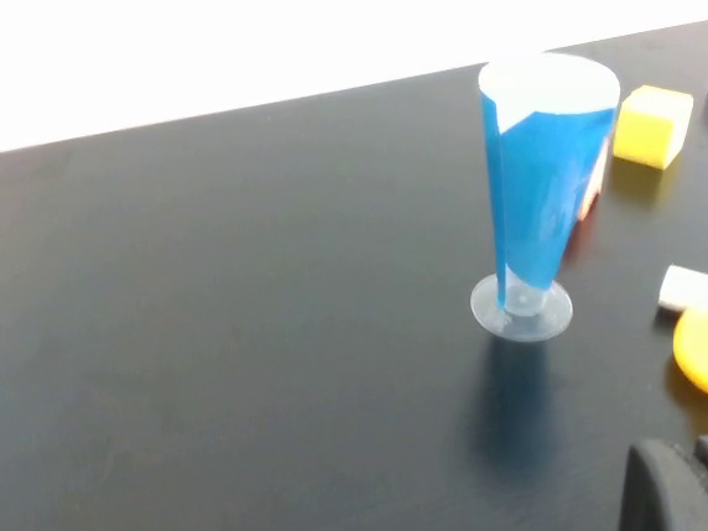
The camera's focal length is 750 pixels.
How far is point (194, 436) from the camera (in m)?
0.330
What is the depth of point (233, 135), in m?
0.557
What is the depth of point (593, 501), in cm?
30.1
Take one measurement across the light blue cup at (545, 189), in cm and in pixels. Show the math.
Physical span ~ 13.6 cm
Endpoints: (541, 339), (550, 53)
Span in pixels = sqrt((550 - 541)**2 + (339 - 53)**2) = 286 px
